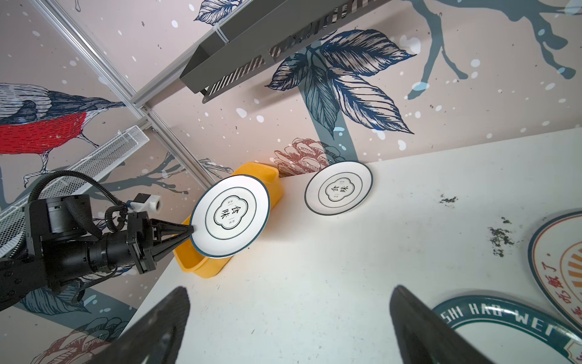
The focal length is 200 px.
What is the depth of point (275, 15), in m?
0.271
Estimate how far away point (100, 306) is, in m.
0.579
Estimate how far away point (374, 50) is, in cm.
41.1
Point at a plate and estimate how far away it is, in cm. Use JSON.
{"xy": [229, 216], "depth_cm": 44.2}
